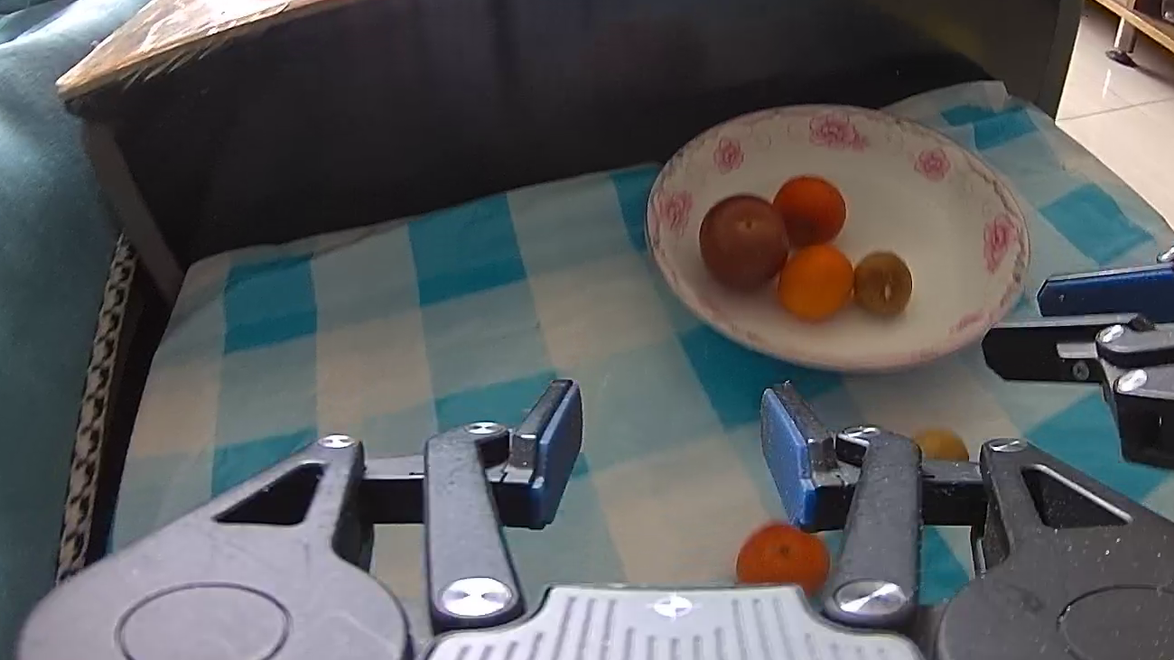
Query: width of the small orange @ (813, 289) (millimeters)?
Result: 34 mm
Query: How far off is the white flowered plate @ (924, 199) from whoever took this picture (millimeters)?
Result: 341 mm
